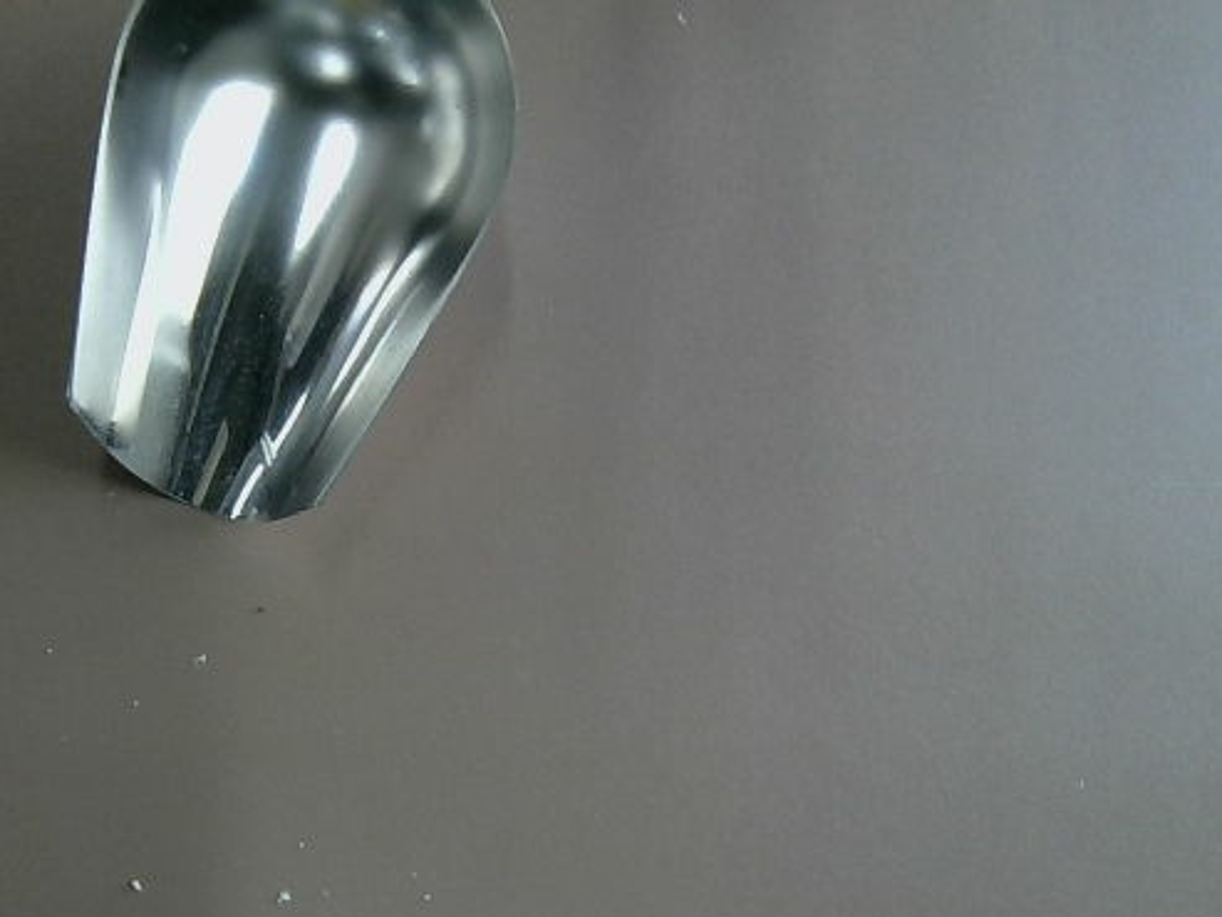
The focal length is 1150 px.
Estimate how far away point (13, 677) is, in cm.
30.5
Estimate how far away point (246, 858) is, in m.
0.307
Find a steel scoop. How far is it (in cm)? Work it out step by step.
Position in the image: (303, 167)
Endpoints: (89, 225), (460, 271)
Span in the image = √((460 − 89)² + (271 − 225)²) = 374 px
Actual span ≈ 9.0 cm
Depth = focal length × actual span ÷ span in the image = 1150 × 9.0 ÷ 374 = 27.7 cm
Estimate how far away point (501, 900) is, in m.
0.310
